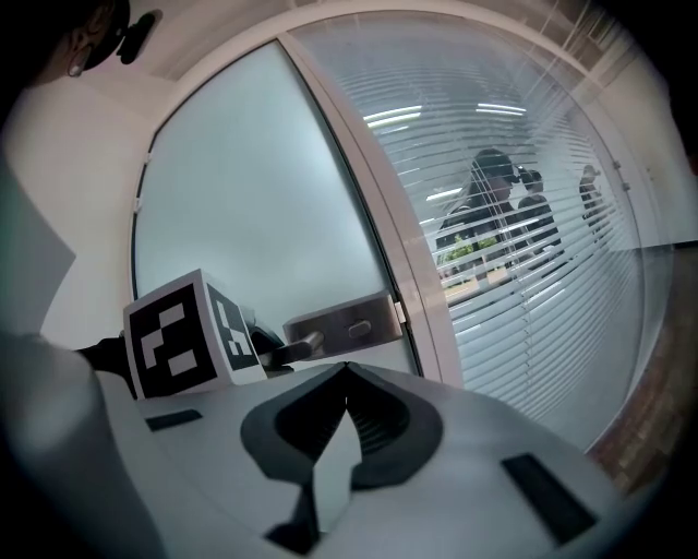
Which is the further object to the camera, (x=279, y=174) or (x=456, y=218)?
(x=279, y=174)

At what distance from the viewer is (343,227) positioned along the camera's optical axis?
0.836 ft

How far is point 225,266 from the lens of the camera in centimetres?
29.1

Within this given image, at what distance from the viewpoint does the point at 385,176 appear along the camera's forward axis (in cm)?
21.0

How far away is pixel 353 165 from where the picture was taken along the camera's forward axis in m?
0.220

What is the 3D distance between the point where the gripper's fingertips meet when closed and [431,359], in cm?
16.4

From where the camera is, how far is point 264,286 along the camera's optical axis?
10.86 inches

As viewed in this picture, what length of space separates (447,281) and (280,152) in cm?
39.1

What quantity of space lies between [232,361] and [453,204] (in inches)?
12.04

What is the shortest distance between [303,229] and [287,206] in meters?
0.058

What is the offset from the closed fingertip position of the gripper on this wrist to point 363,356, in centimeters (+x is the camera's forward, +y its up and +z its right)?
(14.0, -6.9, 3.1)

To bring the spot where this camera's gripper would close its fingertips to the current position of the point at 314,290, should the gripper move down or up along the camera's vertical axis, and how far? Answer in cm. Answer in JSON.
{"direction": "up", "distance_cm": 3.5}

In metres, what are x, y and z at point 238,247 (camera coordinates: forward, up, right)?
(0.287, 0.064, -0.218)

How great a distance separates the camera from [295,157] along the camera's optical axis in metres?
0.270

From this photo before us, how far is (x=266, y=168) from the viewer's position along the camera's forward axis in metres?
0.281

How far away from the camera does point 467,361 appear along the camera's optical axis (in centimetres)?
20.4

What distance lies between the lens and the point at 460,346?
207mm

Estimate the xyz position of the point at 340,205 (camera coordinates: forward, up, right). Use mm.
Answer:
(255, 121, -13)

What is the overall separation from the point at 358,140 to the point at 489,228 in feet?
0.814

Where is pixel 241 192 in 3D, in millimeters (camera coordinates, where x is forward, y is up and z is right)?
(289, 185, -227)

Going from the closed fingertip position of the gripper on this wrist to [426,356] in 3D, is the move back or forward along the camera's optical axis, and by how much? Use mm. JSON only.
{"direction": "forward", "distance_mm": 95}

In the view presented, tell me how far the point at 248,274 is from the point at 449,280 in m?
0.340

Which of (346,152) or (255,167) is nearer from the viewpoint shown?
(346,152)

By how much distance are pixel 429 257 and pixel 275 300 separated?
25.2 centimetres

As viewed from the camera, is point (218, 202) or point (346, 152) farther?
point (218, 202)
